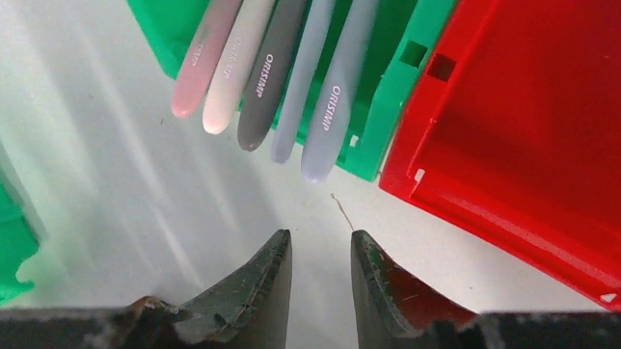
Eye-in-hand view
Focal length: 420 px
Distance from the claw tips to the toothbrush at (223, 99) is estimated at 7.3 centimeters.
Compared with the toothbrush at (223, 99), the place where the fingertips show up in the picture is lower.
